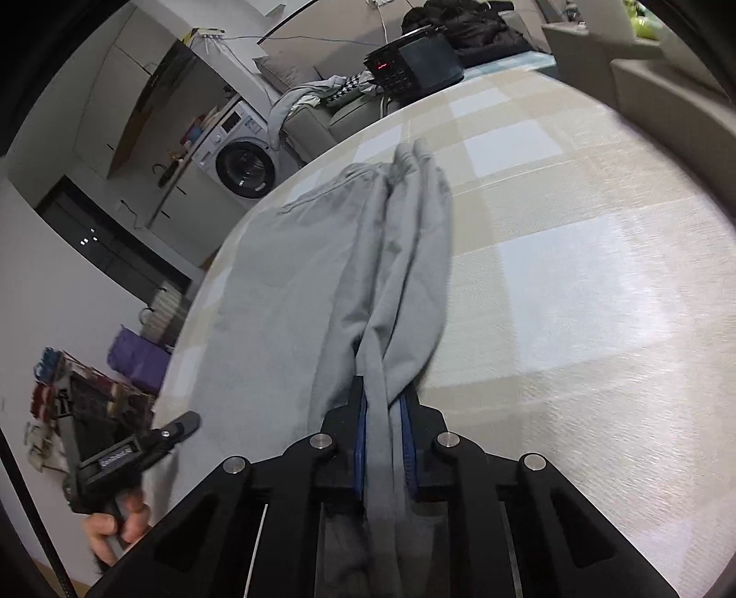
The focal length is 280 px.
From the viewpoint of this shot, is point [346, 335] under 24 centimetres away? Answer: Yes
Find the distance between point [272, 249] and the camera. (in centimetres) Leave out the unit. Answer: 26.7
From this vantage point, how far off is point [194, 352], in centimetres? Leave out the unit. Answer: 30.9
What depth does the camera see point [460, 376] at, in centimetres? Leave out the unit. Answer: 11.5
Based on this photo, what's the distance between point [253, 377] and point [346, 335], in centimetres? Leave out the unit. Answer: 9.1
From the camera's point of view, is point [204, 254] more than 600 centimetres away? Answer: No
